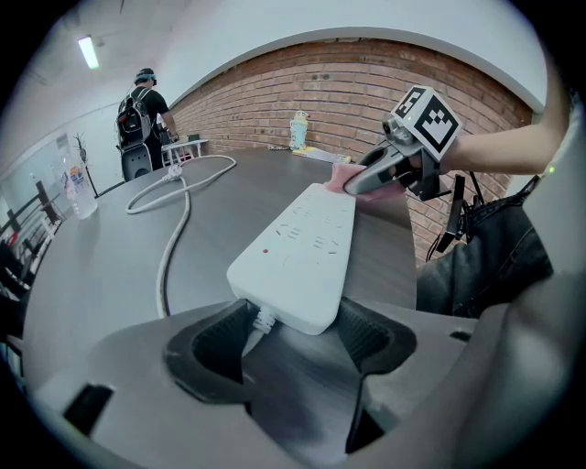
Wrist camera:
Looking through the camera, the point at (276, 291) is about nine centimetres away.
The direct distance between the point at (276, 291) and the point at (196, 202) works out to twenty-three centimetres.
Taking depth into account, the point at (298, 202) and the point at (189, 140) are two hundred seventeen centimetres apart.
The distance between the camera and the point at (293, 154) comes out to sixty-three centimetres.
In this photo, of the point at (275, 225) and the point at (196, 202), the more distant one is the point at (196, 202).
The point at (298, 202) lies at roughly eighteen centimetres from the camera.
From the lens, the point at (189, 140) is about one hundred thirty-seven centimetres away.
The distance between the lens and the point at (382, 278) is fourteen centimetres.
